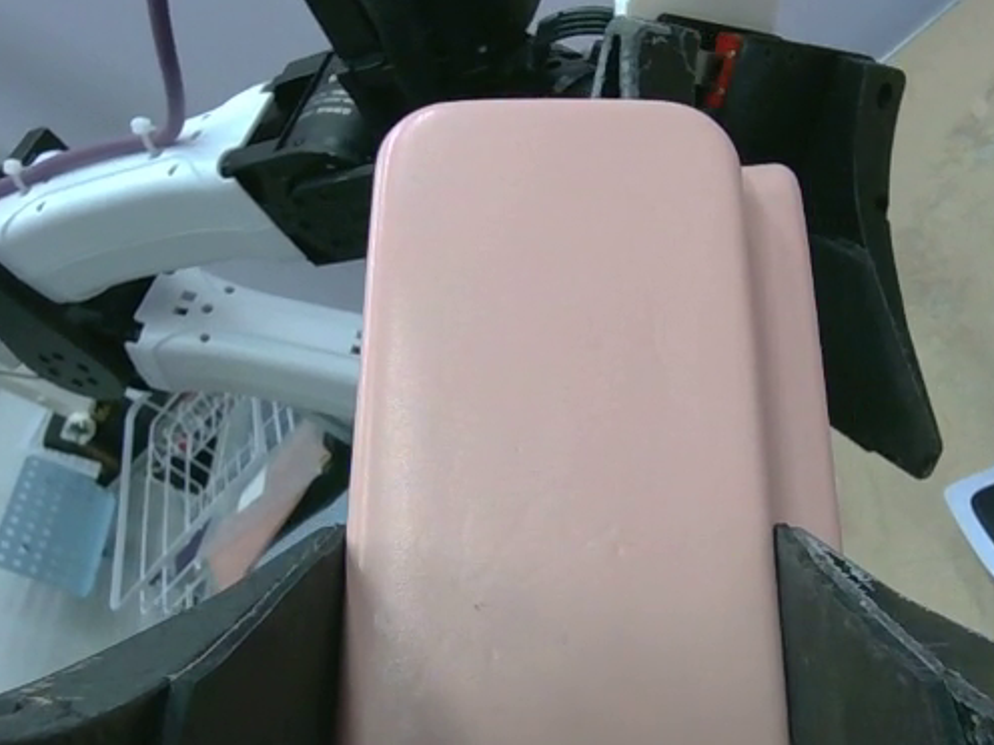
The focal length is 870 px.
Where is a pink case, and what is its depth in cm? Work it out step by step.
Location: (594, 449)
Endpoints: (352, 497), (836, 521)
Size in the image = √((836 - 352)² + (521 - 497)²) = 485 px
Physical size ≈ 8.0 cm
Distance from the camera = focal length · physical size / size in the image = 870 · 8.0 / 485 = 14.4 cm
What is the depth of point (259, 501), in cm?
87.5
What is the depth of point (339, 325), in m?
0.494
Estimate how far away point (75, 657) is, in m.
2.372
